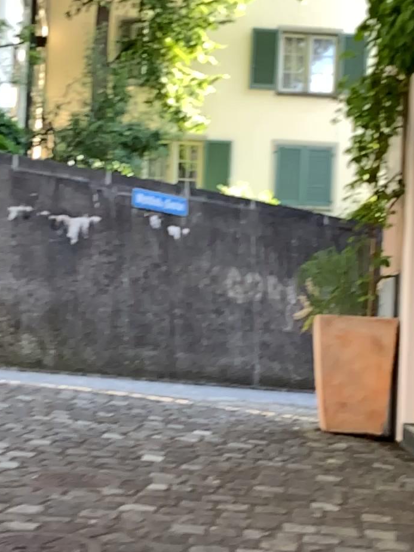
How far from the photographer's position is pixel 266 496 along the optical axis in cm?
281

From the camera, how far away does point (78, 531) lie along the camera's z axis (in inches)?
88.7

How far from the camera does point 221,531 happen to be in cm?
233

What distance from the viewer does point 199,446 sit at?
3.68 metres

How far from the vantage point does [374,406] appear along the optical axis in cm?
494

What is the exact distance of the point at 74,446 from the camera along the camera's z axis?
3528 millimetres
